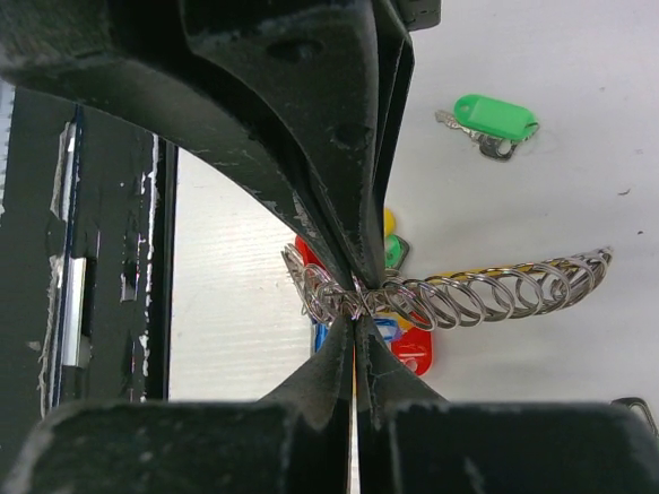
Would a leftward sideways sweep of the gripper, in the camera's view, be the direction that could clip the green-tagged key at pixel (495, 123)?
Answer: no
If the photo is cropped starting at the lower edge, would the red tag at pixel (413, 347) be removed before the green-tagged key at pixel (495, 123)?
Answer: yes
